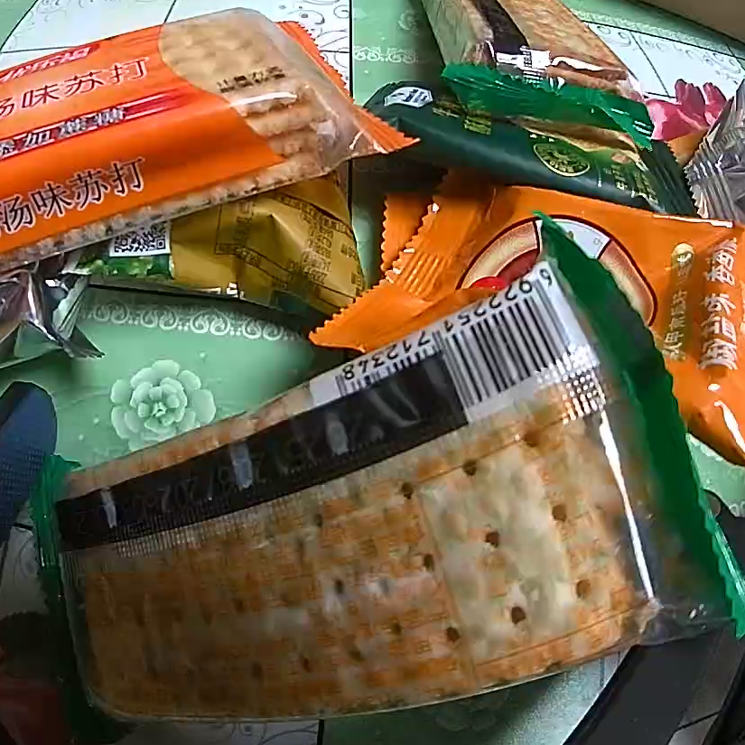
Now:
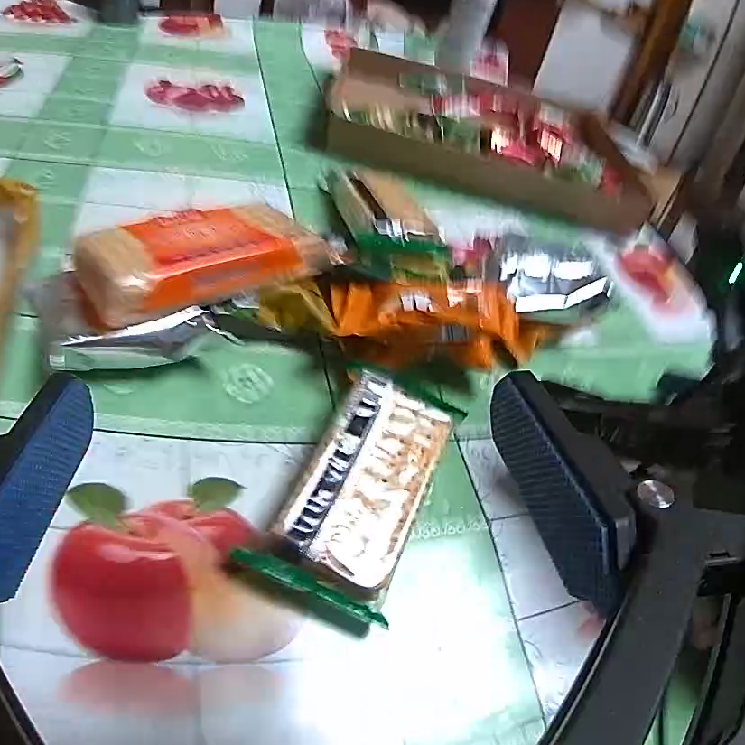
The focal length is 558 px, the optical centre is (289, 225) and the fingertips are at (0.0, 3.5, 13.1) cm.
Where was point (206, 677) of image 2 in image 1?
out of view
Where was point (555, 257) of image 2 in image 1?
out of view
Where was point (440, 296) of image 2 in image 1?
[633, 228]
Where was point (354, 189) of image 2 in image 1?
out of view
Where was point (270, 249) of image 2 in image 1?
[172, 127]
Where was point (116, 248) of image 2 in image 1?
out of view
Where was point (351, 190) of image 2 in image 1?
out of view
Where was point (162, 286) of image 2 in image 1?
out of view
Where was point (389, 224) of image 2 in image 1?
[524, 49]
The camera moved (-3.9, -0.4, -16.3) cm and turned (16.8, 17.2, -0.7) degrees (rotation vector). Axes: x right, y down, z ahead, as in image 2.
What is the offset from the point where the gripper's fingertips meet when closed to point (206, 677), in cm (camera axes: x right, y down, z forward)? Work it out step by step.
Same point in image 1: out of view, so can't triangulate
Depth by eye ≈ 13.7 cm
Right of the camera ≈ -2.7 cm
Down from the camera ≈ 14.9 cm
From the fingertips = (right, down, depth) - fingertips = (-2.7, 14.9, 13.7) - (0.0, 3.5, 13.1) = (-2.7, 11.4, 0.6) cm
Between the fingers? no
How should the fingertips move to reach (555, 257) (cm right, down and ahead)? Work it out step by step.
Same point in image 1: out of view, so can't triangulate
Depth by eye ≈ 30.6 cm
Right of the camera ≈ 15.9 cm
Down from the camera ≈ 1.9 cm
From the fingertips = (right, down, depth) - fingertips = (15.9, 1.9, 30.6) - (0.0, 3.5, 13.1) = (15.9, -1.6, 17.5) cm
Between the fingers? no
